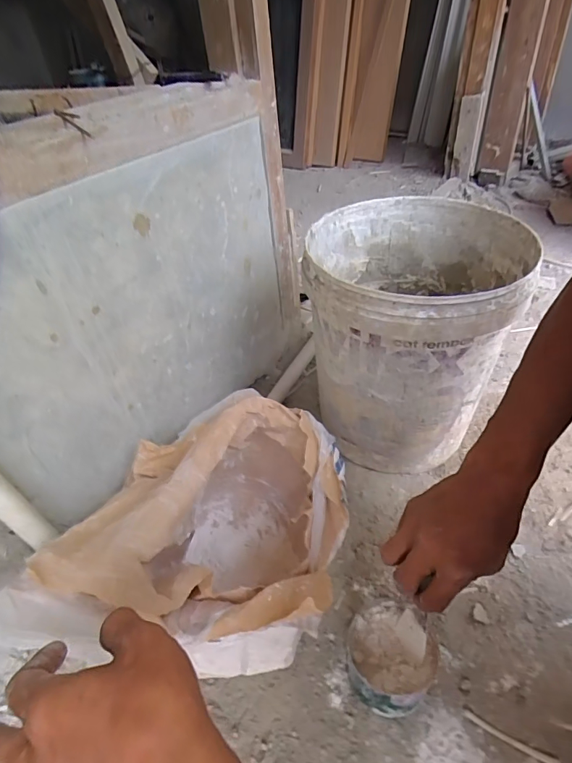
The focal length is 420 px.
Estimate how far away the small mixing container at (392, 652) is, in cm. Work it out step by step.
Edges: (392, 600), (392, 718)
Actual size: about 14.1 cm
Apparent size = 718 - 600 = 118 px
Distance = focal length * actual size / apparent size = 420 * 14.1 / 118 = 50.2 cm
